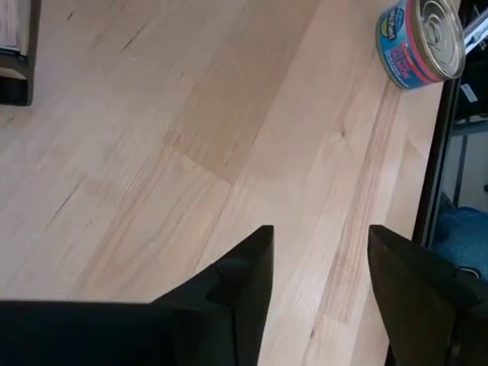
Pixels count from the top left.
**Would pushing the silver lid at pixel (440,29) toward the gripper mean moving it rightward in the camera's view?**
no

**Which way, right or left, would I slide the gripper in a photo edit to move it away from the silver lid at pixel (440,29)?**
left

